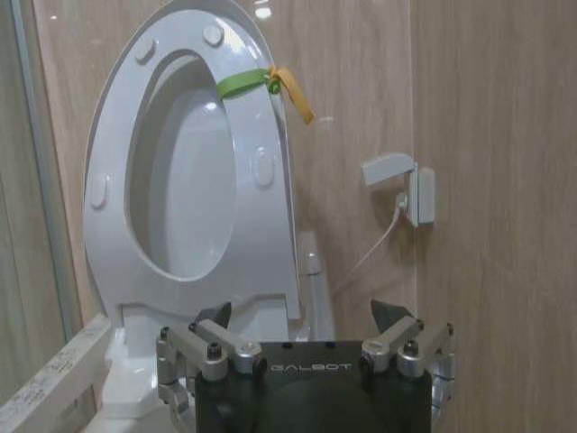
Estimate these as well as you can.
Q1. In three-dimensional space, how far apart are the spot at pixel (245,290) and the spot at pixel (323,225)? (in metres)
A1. Approximately 0.396 meters.

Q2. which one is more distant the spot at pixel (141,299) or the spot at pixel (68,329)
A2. The spot at pixel (68,329).

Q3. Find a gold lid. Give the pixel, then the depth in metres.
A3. Not found.

